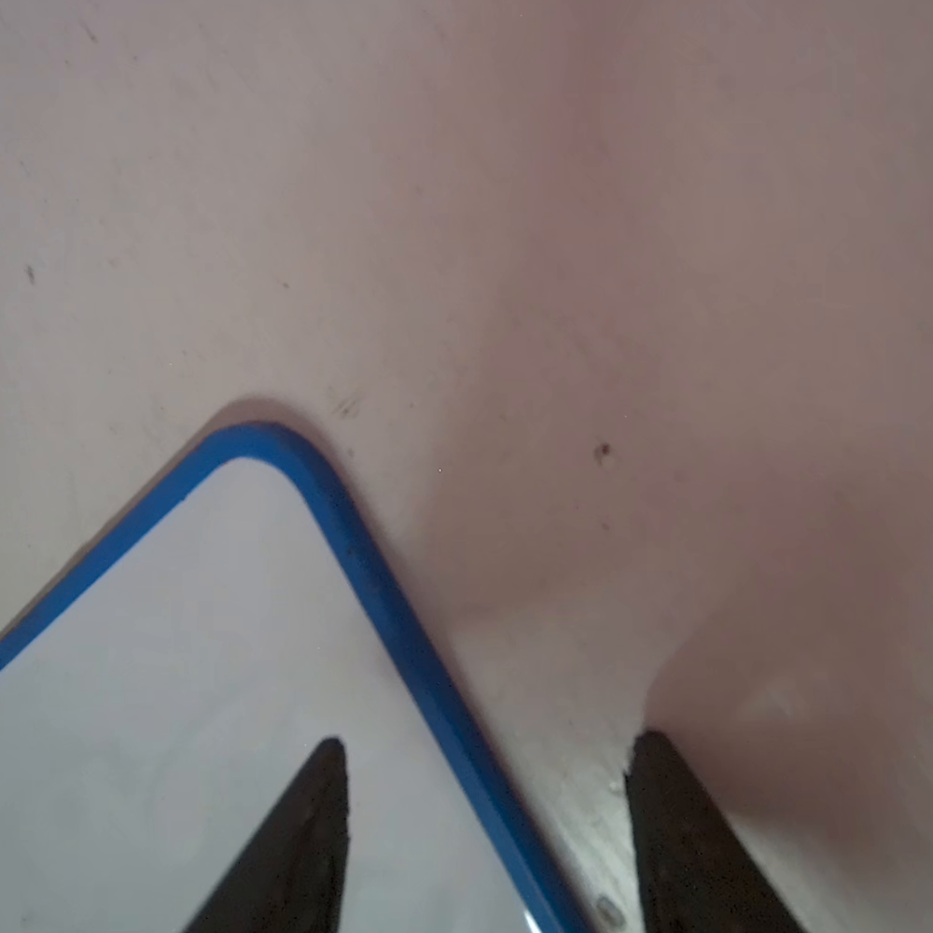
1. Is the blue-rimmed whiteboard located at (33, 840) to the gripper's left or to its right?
Left
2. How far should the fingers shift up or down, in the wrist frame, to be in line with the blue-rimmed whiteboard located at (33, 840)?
Down 10.1 centimetres
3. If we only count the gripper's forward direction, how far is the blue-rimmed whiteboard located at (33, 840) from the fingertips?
~5.1 centimetres
